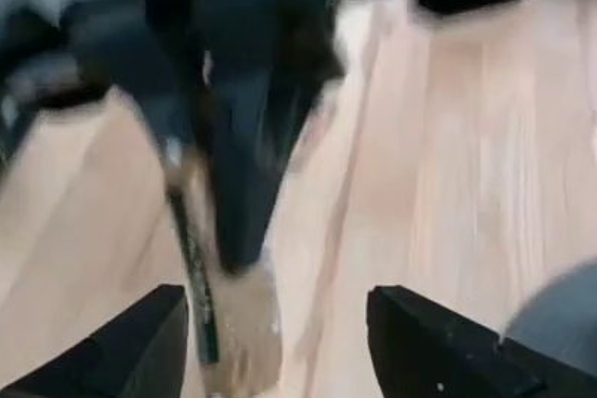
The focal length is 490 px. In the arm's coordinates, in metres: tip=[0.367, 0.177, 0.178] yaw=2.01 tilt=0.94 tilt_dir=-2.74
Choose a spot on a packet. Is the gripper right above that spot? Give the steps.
Packet: at (222, 321)
Where the gripper would land: (265, 341)
Offset right in the image ≈ -0.013 m
Offset up in the image ≈ 0.001 m
Image right, in the arm's axes = (cos(yaw), sin(yaw)) = (cos(2.01), sin(2.01)) = (-0.425, 0.905)
Image up, in the arm's axes = (-sin(yaw), cos(yaw)) = (-0.905, -0.425)
Move = offset right × image right + offset up × image up = -0.013 × (-0.425, 0.905) + 0.001 × (-0.905, -0.425) = (0.005, -0.012) m
Target = tip + move = (0.367, 0.177) + (0.005, -0.012) = (0.372, 0.165) m
Distance to move = √(0.005² + (-0.012)²) = 0.013 m
Lined up (within 0.02 m)? 0.013 < 0.02, so yes
